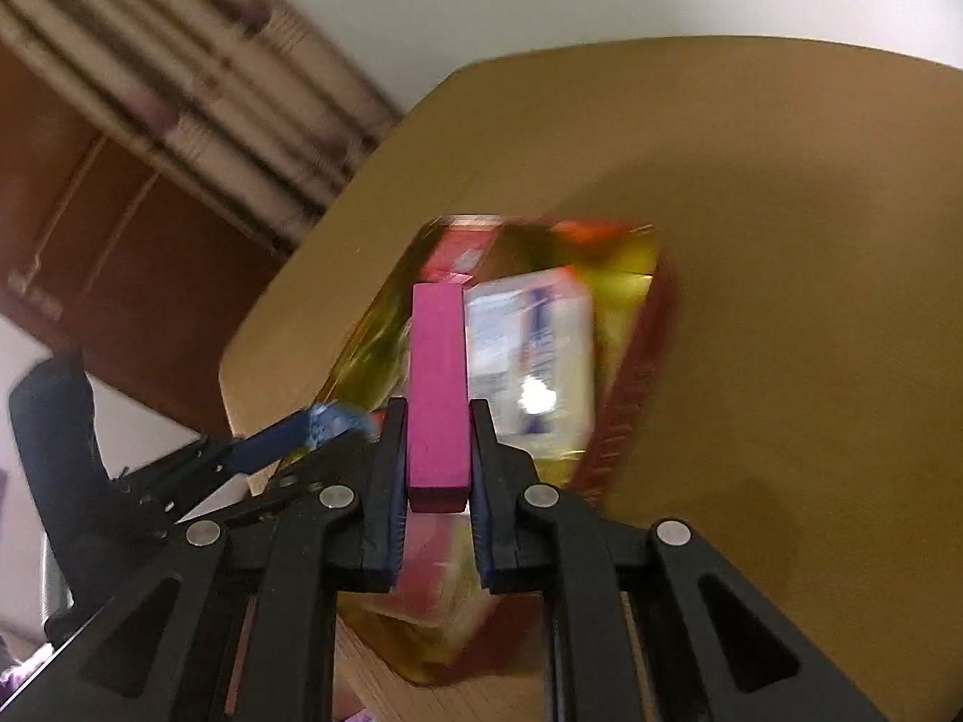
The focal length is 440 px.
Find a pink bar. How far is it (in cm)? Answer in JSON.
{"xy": [437, 374], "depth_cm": 11.4}
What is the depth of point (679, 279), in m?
0.228
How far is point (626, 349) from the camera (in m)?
0.180
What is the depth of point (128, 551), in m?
0.107
